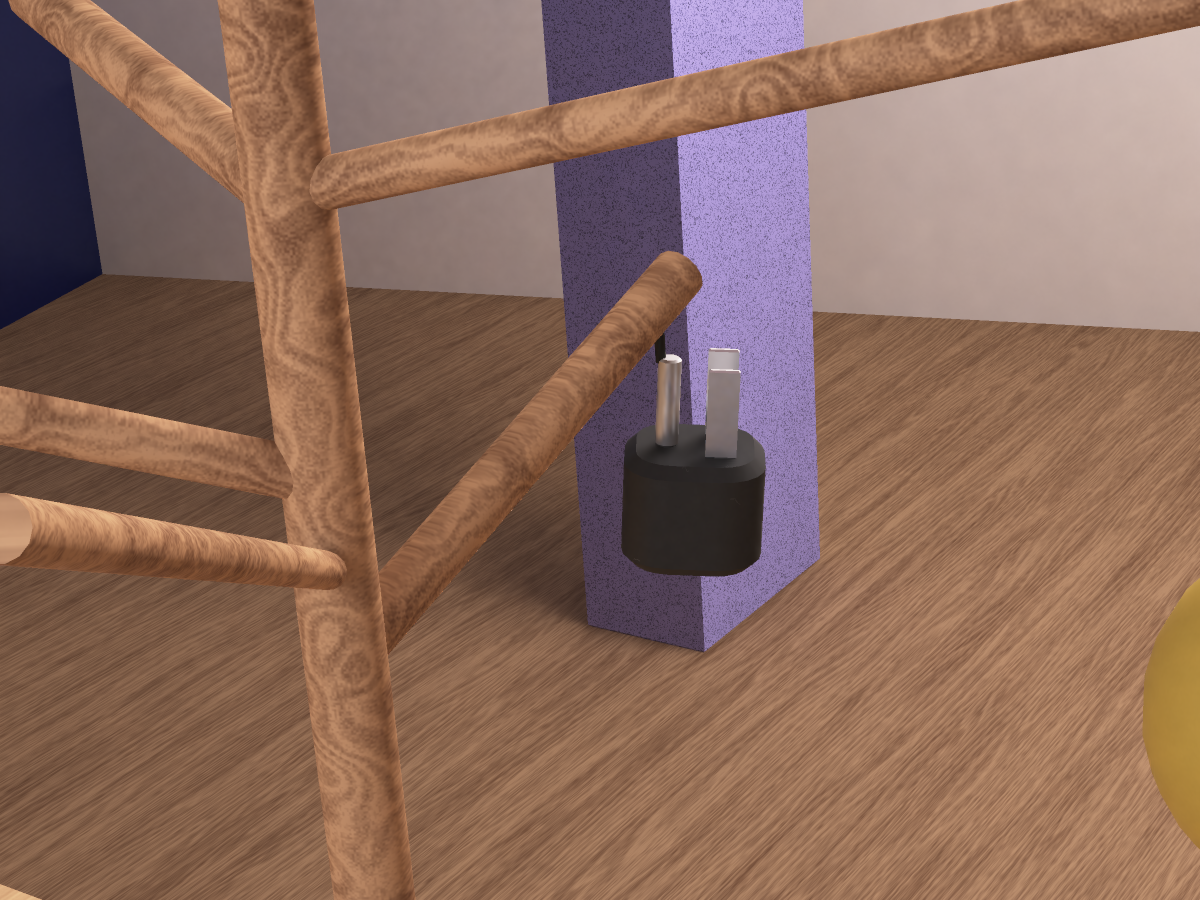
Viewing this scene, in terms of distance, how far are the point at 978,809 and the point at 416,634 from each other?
794 mm

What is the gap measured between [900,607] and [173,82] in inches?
94.74

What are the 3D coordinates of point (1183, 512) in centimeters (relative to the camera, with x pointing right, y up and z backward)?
(78.4, -8.4, -293.4)

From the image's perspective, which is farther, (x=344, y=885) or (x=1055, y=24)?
(x=344, y=885)

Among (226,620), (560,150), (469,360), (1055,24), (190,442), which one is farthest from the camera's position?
(469,360)

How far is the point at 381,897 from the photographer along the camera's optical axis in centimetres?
39.0

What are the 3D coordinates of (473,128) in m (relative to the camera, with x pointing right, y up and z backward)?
(-0.019, 0.049, -0.333)

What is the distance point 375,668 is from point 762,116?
12.2cm

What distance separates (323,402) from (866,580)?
2483mm

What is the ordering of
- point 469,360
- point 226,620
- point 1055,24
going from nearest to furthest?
point 1055,24, point 226,620, point 469,360

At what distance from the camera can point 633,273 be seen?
2.502 metres

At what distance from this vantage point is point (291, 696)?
2609 mm

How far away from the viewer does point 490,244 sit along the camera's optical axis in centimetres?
400.8

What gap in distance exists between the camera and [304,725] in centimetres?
253.9

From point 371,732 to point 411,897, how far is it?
37mm

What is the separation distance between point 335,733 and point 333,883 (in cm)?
3.3

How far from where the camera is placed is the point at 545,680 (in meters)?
2.604

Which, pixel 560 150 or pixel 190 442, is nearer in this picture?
pixel 560 150

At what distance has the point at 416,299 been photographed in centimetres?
404.8

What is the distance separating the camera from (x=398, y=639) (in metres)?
0.383

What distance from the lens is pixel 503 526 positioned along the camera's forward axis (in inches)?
119.70

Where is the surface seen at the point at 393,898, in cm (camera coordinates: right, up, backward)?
(-3.7, -8.0, -39.2)
